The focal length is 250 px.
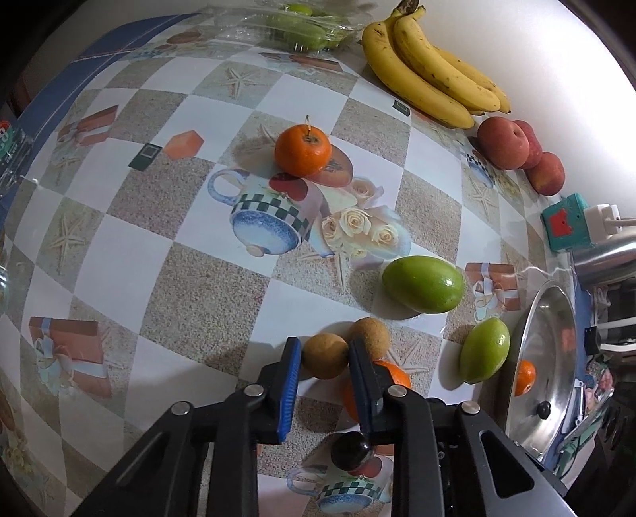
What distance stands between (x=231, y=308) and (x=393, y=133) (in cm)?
20.0

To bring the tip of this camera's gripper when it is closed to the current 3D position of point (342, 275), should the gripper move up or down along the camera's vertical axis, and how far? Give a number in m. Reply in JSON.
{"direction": "up", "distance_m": 0.037}

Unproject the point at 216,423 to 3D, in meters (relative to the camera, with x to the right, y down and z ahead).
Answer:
(-0.035, 0.047, 0.065)

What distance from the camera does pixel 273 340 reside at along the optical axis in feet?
0.449

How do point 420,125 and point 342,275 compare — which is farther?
point 420,125

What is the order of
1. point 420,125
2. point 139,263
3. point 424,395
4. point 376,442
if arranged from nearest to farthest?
point 376,442 < point 139,263 < point 424,395 < point 420,125

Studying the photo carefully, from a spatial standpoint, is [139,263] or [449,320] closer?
[139,263]

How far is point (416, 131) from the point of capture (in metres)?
0.199

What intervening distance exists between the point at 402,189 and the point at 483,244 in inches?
3.94

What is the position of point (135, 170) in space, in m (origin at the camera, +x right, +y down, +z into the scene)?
(-0.138, -0.081, 0.128)

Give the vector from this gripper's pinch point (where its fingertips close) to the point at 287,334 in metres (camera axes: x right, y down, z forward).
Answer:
(-0.020, -0.003, 0.009)

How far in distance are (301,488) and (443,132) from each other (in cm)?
35.7

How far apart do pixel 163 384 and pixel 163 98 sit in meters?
0.232

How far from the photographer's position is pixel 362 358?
0.101 metres

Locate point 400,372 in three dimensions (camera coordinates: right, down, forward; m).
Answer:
(0.044, 0.052, 0.126)

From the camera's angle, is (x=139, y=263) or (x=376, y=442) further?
(x=139, y=263)

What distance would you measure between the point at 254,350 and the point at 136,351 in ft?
0.250

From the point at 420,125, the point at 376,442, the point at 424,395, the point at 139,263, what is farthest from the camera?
the point at 420,125

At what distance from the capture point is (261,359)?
0.436 feet

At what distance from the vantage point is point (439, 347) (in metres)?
0.167

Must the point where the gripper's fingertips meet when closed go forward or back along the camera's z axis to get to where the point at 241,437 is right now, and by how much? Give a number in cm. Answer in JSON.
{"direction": "back", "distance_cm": 7.5}

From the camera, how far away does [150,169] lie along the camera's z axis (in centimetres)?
13.1

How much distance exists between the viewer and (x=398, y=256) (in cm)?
16.8

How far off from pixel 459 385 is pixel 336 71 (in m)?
0.330

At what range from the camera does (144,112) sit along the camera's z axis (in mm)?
133

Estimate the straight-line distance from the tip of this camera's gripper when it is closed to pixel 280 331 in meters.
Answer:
0.026

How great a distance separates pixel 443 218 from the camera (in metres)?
0.186
